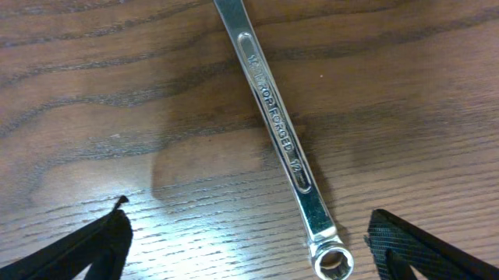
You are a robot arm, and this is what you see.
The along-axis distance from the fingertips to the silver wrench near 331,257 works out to 13 millimeters.
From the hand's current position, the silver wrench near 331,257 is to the right.
